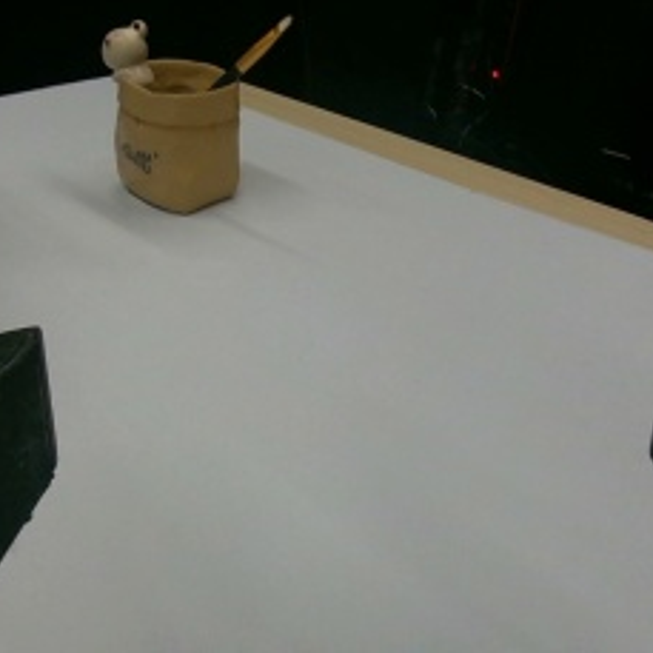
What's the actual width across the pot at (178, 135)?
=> The width of the pot at (178, 135) is 78 millimeters.
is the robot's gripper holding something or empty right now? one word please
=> empty
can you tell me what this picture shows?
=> a mostly bare white tabletop with a tan sack-shaped holder that has a small white animal figure on its rim and a stick-like tool poking out, plus a dark gripper finger at the left edge.
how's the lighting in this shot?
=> it's fairly dim, with the area beyond the table almost completely black.
